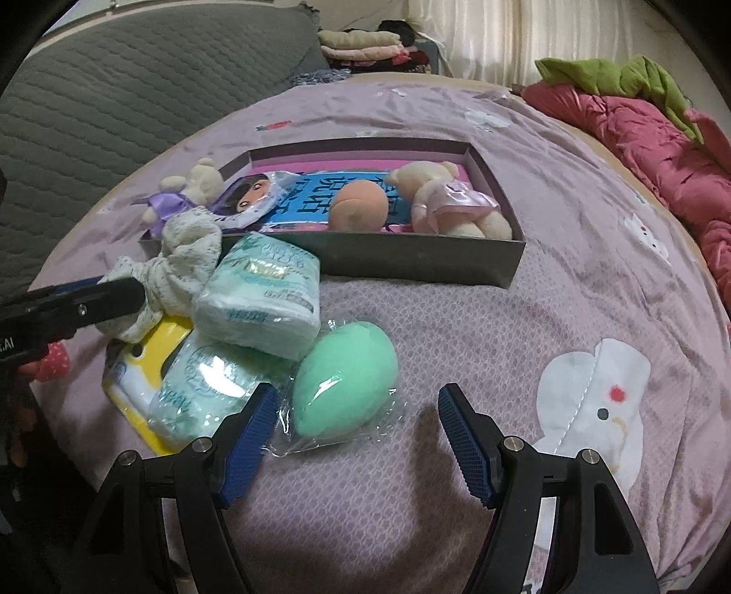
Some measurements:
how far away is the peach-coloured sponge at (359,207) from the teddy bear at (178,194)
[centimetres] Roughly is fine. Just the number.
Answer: 17
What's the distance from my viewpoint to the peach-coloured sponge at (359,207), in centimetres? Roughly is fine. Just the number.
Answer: 17
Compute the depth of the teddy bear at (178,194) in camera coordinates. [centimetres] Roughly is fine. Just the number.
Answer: 20
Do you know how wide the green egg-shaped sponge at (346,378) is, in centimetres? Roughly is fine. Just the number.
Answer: 4
